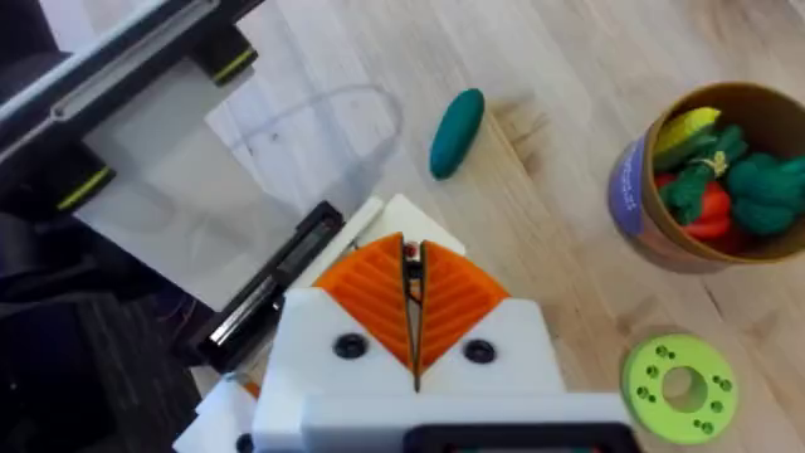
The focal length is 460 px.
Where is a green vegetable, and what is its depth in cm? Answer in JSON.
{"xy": [455, 131], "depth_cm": 41.4}
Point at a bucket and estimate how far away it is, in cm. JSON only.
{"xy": [705, 178], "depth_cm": 35.2}
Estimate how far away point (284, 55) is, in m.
0.462
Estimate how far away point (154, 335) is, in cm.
122.0
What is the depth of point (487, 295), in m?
0.156
